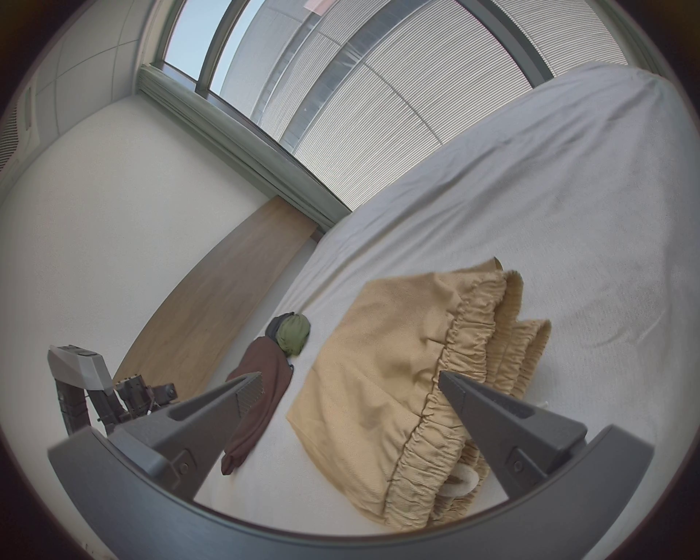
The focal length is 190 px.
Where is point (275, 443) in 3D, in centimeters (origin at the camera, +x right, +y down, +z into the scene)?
(-12.7, 28.1, 25.1)

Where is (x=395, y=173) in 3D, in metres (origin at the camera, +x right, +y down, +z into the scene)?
(0.272, -0.637, 1.022)

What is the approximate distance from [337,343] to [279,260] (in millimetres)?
989

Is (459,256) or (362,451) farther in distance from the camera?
(459,256)

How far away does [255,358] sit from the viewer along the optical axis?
45.6 cm

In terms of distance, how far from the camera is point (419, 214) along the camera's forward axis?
0.40 metres

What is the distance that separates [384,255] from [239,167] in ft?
4.55

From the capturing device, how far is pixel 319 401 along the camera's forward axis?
0.577ft

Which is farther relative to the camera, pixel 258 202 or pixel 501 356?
pixel 258 202

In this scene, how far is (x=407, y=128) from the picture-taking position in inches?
32.21

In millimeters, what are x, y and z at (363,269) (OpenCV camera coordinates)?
(32, -24, 434)

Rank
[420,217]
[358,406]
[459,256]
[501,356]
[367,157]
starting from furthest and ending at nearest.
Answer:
1. [367,157]
2. [420,217]
3. [459,256]
4. [358,406]
5. [501,356]

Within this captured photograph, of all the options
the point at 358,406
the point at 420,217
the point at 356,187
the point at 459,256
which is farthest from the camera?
the point at 356,187

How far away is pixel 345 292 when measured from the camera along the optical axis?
434 mm

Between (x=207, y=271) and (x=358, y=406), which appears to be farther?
(x=207, y=271)

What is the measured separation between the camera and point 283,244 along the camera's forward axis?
1160mm

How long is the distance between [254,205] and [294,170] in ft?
1.25

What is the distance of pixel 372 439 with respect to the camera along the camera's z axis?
0.11 metres

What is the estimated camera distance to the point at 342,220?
124.6 centimetres

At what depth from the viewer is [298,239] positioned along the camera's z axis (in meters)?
1.24

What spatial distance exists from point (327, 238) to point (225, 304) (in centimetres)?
70.3

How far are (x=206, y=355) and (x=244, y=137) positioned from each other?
1.28 meters

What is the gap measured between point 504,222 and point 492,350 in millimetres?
177
